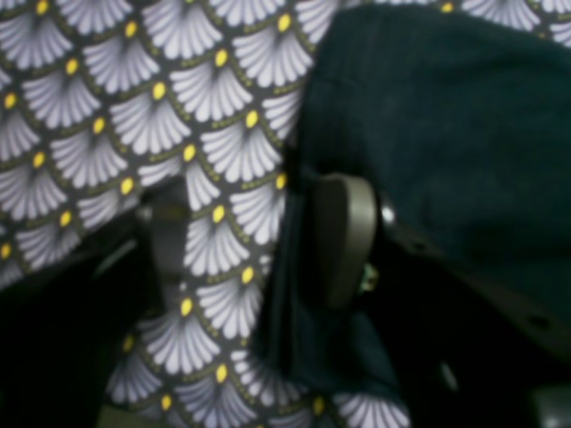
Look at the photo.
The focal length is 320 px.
The surface at x=205, y=280 has a depth from the camera of 0.128 m.
From where the picture was taken, the surface at x=317, y=41 is about 0.131 m away.
Ranking the surface at x=181, y=27 and the surface at x=346, y=233 by depth, the farther comes out as the surface at x=181, y=27.
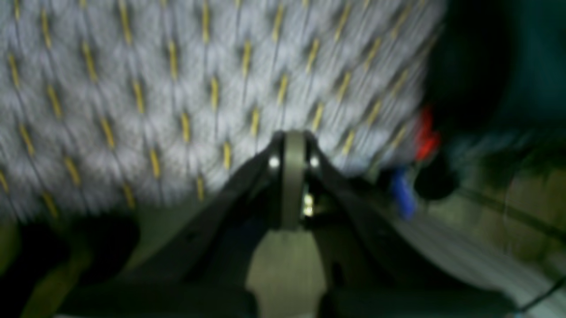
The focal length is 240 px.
The surface at x=284, y=90 has a depth from the camera of 0.142 m.
From where the picture was taken, the surface at x=170, y=61 is about 0.128 m away.
Ranking the surface at x=308, y=185 and the surface at x=418, y=147 by depth, the farther comes out as the surface at x=418, y=147.
